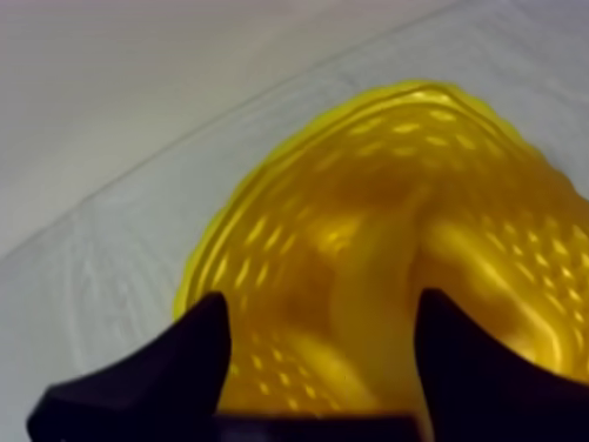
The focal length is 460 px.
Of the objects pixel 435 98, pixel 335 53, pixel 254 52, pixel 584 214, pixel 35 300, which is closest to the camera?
pixel 584 214

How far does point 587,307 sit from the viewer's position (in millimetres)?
205

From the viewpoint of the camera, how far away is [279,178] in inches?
8.63

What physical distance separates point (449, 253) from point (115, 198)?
256 millimetres

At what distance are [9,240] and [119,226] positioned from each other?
124 millimetres

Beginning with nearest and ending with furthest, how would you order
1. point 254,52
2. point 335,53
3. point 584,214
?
1. point 584,214
2. point 254,52
3. point 335,53

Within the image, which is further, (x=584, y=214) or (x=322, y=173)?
(x=322, y=173)

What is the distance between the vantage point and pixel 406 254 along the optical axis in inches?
10.83

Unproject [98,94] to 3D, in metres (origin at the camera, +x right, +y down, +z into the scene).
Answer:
(-0.131, -0.083, 0.275)

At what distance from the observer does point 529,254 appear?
0.760 ft

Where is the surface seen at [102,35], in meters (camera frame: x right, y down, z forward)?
(-0.116, -0.109, 0.239)

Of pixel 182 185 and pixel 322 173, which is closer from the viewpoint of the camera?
pixel 322 173

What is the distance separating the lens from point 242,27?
27.5 centimetres

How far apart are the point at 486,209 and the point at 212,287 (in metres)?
0.15

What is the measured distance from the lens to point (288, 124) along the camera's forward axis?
1.062ft

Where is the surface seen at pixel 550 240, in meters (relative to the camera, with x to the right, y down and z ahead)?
(0.129, 0.010, 0.206)

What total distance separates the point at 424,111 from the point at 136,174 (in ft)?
0.77

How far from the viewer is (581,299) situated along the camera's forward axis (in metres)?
0.21

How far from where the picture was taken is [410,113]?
0.21 meters

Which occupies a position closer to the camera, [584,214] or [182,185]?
[584,214]

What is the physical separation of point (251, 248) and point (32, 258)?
0.25 metres

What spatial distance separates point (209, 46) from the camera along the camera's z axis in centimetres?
27.9

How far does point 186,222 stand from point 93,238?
89mm
